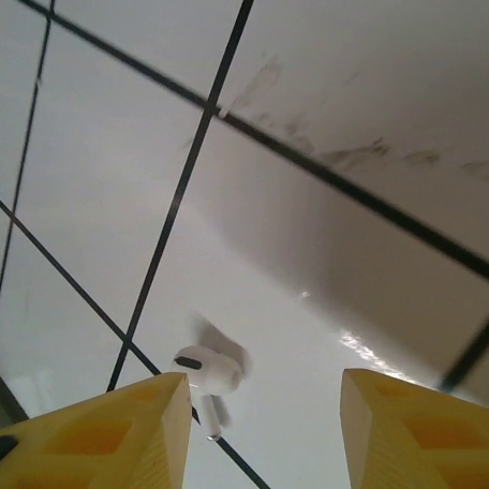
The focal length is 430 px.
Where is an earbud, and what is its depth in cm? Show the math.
Location: (215, 375)
Edges: (198, 395), (240, 372)
Apparent size = sqrt((240 - 198)^2 + (395 - 372)^2) = 48 px
True size ≈ 1.6 cm
Depth = focal length * true size / apparent size = 430 * 1.6 / 48 = 14.3 cm
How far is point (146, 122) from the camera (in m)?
0.152
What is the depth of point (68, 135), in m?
0.181
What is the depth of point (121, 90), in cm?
15.8
